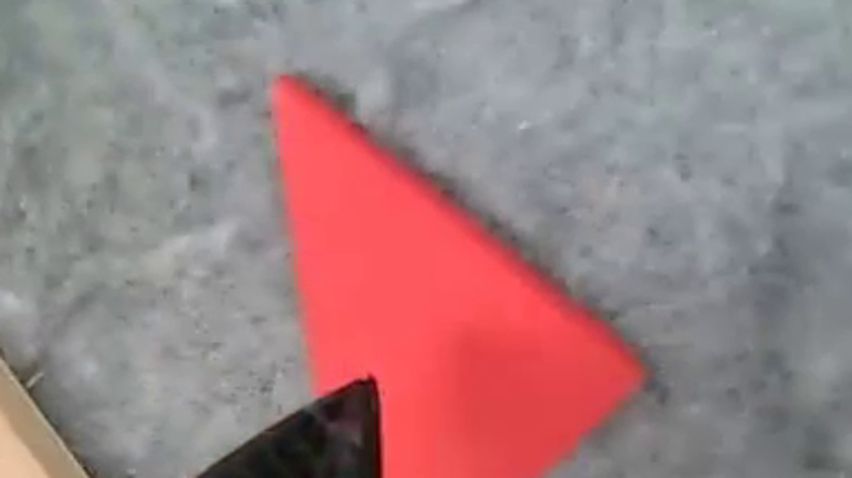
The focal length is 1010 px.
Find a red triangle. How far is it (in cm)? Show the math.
Location: (497, 374)
Edge pixels: (310, 361), (597, 320)
Apparent size = sqrt((597 - 310)^2 + (361 - 320)^2) = 290 px
Real size ≈ 4.5 cm
Distance from the camera = focal length * real size / apparent size = 1010 * 4.5 / 290 = 15.7 cm
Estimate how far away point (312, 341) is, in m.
0.15
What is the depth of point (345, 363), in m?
0.16
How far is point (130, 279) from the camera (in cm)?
15.0
